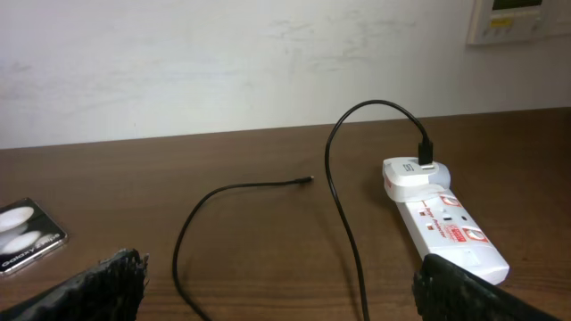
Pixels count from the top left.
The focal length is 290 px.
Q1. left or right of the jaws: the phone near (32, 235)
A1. left

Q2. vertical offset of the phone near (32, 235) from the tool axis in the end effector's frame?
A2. down by 0.177 meters

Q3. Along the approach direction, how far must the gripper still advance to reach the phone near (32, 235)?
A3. 0.228 meters

